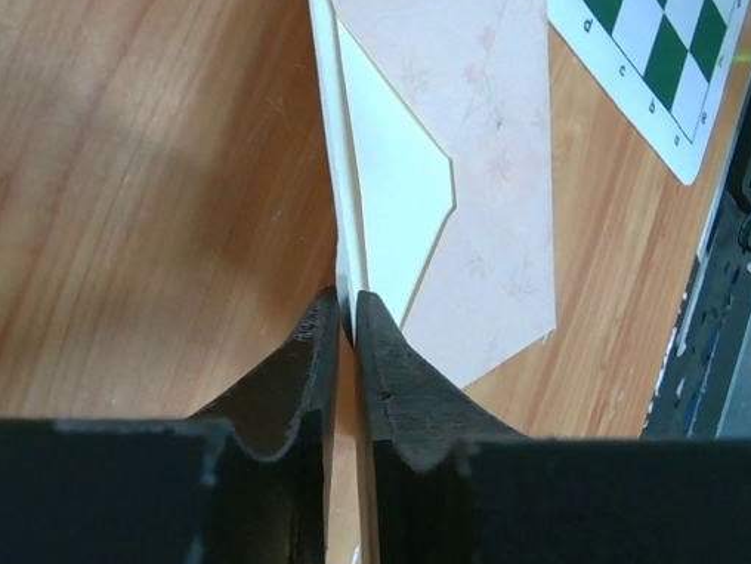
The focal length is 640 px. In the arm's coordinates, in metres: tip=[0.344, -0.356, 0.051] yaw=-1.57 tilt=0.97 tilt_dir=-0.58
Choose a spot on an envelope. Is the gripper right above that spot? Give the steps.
Envelope: pixel (426, 3)
Where the gripper would land: (258, 275)
Error right in the image ≈ 0.060 m
Error up in the image ≈ 0.082 m
Image right, in the arm's axes = (cos(yaw), sin(yaw)) = (cos(-1.57), sin(-1.57)) = (0.001, -1.000)
Image up, in the arm's axes = (-sin(yaw), cos(yaw)) = (1.000, 0.001)
Move = error right × image right + error up × image up = 0.060 × (0.001, -1.000) + 0.082 × (1.000, 0.001) = (0.082, -0.060) m
New position = tip + move = (0.344, -0.356) + (0.082, -0.060) = (0.426, -0.416) m
Distance to move = √(0.082² + (-0.060)²) = 0.102 m
Lined up (within 0.02 m)? 0.102 ≥ 0.02, so no
